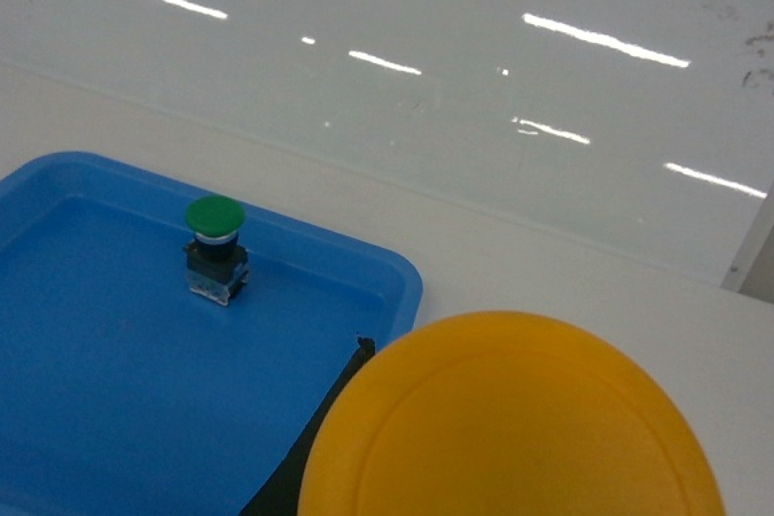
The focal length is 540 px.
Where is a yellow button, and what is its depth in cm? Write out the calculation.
Location: (514, 441)
Edges: (319, 432), (692, 432)
Size in pixels = 692 - 319 = 373 px
Physical size ~ 4.8 cm
Depth = focal length * physical size / size in pixels = 540 * 4.8 / 373 = 6.9 cm
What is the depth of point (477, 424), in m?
0.07
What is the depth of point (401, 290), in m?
0.41
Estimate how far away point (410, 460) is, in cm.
6.5
